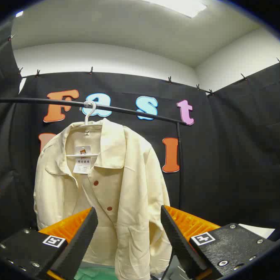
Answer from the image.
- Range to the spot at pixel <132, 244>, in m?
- 0.239 m
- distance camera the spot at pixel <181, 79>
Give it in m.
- 1.908 m
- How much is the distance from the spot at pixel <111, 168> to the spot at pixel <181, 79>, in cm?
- 212.6 cm
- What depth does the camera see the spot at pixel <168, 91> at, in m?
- 1.204 m
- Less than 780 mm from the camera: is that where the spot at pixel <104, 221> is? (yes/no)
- yes
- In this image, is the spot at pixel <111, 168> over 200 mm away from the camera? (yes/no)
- yes
